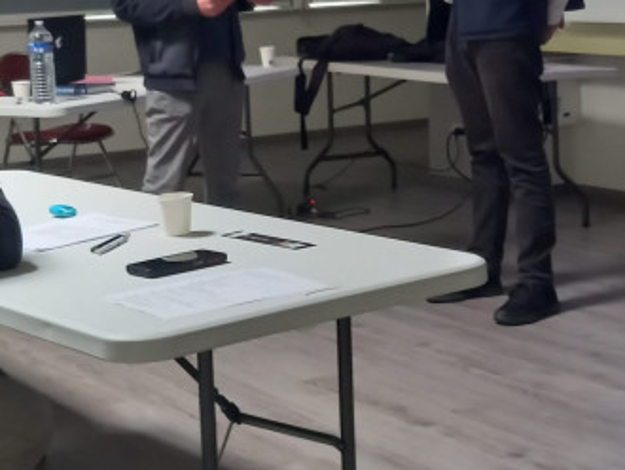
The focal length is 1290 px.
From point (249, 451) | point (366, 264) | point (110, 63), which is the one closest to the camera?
point (366, 264)

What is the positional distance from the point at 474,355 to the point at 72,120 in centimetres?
429

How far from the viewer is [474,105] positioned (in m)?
4.05

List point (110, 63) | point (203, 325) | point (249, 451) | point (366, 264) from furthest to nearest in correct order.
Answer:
point (110, 63) → point (249, 451) → point (366, 264) → point (203, 325)

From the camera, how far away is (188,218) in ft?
7.41

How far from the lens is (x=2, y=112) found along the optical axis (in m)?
4.38

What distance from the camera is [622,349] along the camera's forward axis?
368 centimetres

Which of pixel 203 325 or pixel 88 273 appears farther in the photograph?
pixel 88 273

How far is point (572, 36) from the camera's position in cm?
565

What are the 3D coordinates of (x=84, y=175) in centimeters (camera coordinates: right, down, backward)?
(-125, -33, -709)

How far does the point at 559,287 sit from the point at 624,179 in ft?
5.29

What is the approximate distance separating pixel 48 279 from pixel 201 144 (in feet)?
7.15

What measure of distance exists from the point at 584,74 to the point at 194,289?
3791 mm

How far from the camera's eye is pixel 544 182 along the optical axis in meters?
3.94

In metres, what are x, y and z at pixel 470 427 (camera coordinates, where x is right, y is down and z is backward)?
(0.38, 0.46, -3.10)

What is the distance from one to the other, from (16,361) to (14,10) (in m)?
3.82

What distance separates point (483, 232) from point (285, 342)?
77 centimetres

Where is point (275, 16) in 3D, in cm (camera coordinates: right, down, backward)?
(-24, -139, -817)

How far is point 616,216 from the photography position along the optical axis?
5582mm

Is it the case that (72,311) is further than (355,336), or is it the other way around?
(355,336)

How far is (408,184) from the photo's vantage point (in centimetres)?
663

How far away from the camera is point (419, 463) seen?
2.89 meters

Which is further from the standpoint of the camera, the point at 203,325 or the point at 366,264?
the point at 366,264
